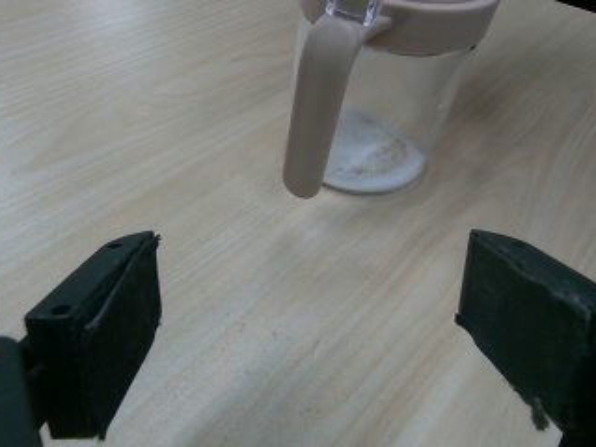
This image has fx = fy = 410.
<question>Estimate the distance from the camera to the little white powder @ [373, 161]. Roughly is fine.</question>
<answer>Around 20 centimetres.</answer>
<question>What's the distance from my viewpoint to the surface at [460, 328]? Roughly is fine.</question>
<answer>Around 17 centimetres.</answer>
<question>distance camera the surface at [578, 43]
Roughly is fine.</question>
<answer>Around 38 centimetres.</answer>
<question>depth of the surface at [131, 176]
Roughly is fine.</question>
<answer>Around 20 centimetres.</answer>
